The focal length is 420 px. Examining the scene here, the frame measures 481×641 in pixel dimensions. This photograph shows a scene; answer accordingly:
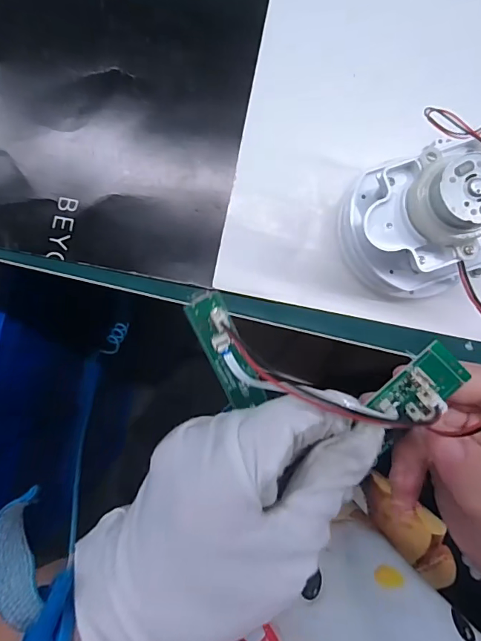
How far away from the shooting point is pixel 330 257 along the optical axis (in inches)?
8.62

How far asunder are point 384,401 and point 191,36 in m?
0.211

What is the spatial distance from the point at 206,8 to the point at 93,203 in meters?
0.125

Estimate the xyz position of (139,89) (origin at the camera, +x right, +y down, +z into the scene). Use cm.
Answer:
(-5.6, -13.0, 22.2)

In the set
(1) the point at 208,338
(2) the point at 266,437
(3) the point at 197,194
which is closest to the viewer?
(2) the point at 266,437

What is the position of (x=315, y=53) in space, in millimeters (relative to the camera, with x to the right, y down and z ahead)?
(41, -147, 212)

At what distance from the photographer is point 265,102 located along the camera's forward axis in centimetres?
21.4

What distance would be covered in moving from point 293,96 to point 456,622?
0.271 m

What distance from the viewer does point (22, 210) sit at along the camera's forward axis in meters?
0.227

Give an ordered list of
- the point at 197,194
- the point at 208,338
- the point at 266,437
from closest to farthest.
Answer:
the point at 266,437, the point at 208,338, the point at 197,194

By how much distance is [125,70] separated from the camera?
221 millimetres

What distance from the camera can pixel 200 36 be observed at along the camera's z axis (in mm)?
216

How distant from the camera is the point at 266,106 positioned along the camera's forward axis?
215 mm

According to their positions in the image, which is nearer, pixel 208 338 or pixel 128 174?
pixel 208 338

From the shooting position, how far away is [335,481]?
0.513ft

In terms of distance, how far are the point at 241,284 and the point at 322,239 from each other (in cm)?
4.9

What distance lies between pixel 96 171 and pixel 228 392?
13.7cm

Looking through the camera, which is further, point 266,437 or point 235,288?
point 235,288

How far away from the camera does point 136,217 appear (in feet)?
0.739

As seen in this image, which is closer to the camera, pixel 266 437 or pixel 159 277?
pixel 266 437

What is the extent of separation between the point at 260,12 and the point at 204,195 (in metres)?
0.106

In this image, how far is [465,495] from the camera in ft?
0.480

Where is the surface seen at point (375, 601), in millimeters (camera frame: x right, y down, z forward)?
(67, 135, 224)
